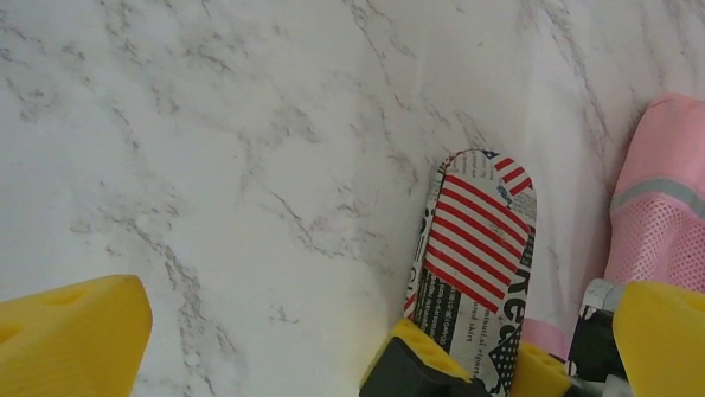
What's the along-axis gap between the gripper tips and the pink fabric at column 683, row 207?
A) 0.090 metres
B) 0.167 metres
B) 0.167 metres
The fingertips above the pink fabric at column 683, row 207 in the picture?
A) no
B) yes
A) no
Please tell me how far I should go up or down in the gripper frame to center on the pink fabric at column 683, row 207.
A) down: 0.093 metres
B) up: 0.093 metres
A) down: 0.093 metres
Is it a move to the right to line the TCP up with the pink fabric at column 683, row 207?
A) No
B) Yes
B) Yes
